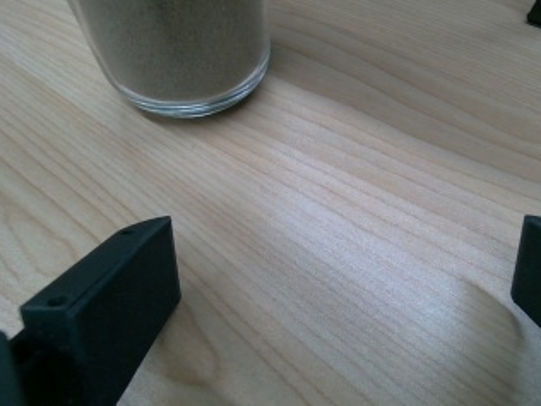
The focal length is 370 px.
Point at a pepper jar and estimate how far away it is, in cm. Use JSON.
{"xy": [180, 52], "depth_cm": 14.1}
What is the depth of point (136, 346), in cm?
7.5
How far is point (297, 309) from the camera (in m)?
0.123
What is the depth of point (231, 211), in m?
0.144
